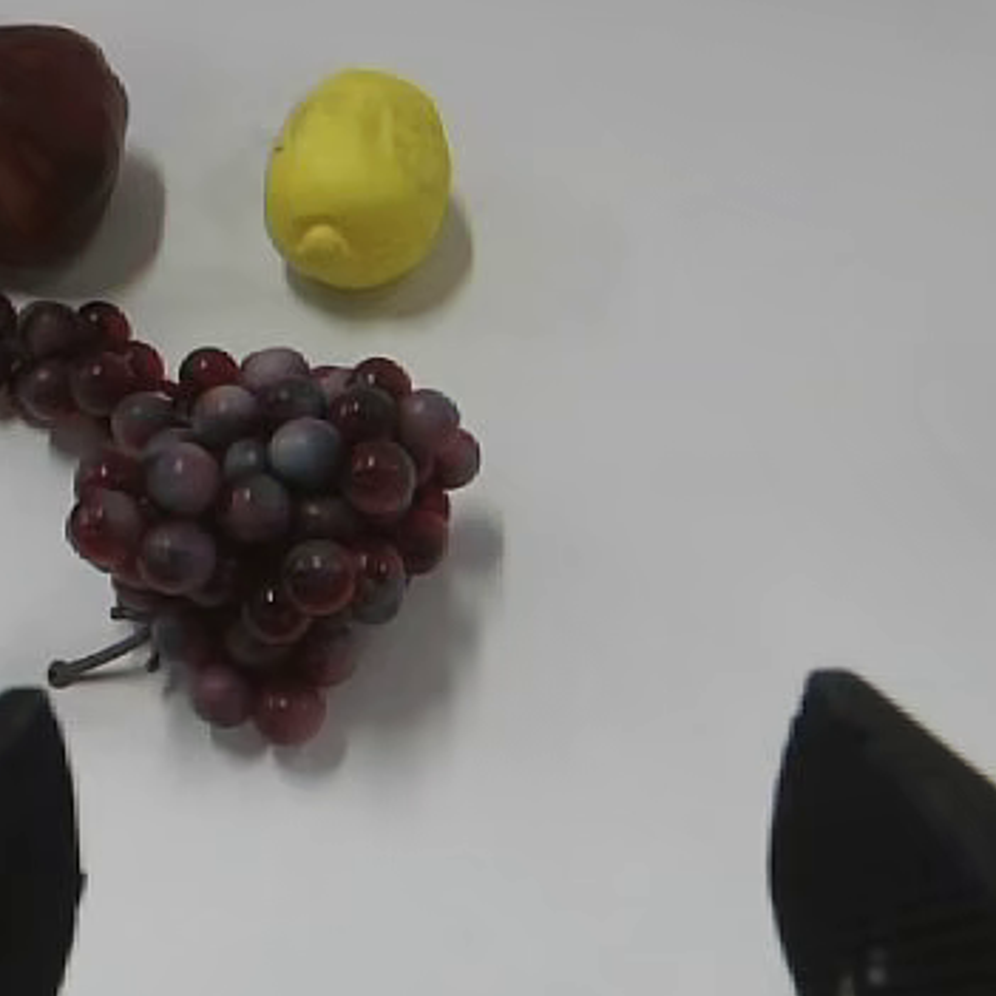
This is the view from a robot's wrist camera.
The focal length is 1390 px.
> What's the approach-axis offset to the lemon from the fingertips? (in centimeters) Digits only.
34.7
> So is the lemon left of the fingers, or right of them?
left
